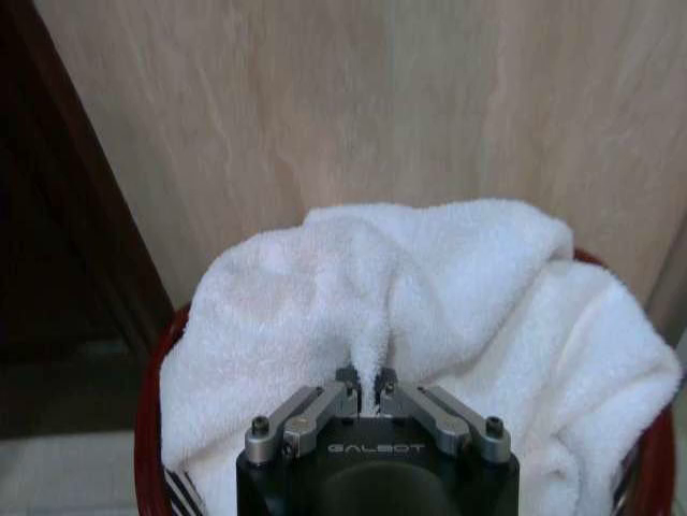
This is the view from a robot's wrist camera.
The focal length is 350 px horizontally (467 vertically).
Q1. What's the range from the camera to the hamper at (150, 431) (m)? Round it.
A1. 0.28 metres

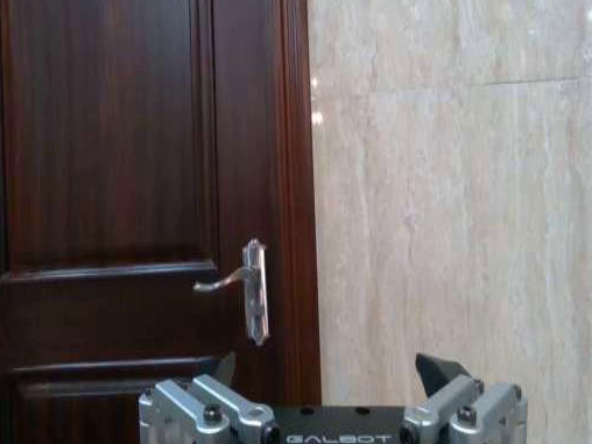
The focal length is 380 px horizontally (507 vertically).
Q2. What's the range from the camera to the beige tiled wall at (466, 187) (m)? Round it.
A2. 0.60 metres

